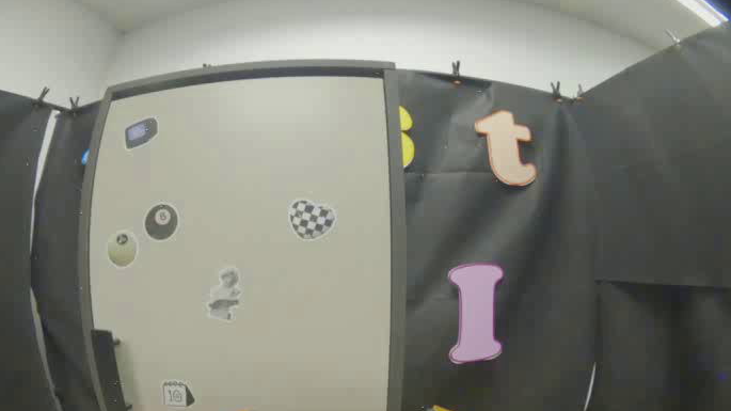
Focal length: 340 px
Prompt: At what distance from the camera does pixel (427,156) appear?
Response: From where the picture was taken, pixel (427,156) is about 42.4 inches away.

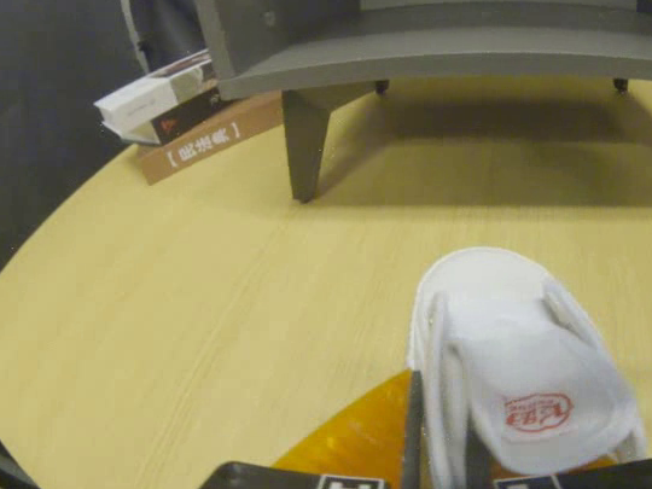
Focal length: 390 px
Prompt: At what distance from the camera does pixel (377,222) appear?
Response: From where the picture was taken, pixel (377,222) is about 11.2 inches away.

